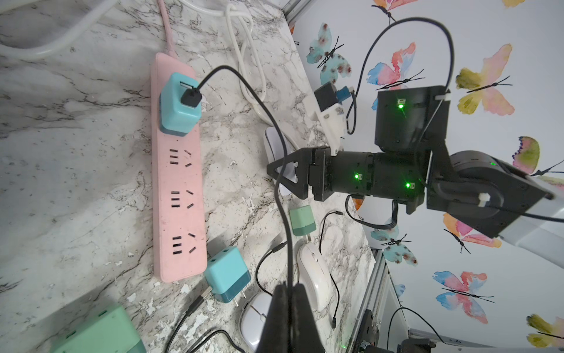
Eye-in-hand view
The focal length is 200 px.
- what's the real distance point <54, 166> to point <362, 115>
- About 0.598 metres apart.
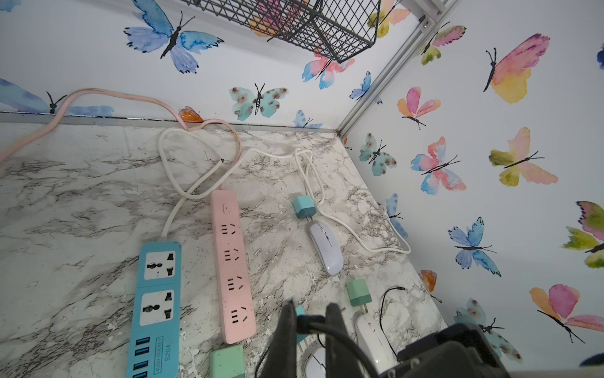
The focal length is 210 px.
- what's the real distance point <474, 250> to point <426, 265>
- About 0.140 metres apart.
